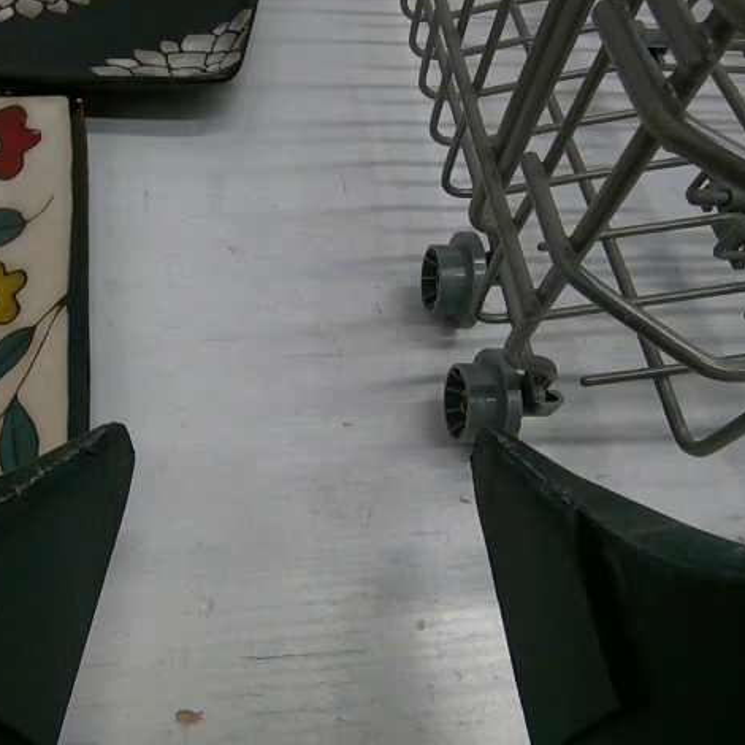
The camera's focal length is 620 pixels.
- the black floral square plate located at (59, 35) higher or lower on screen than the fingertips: higher
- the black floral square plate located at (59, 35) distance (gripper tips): 273 mm
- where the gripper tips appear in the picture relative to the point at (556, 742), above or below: above
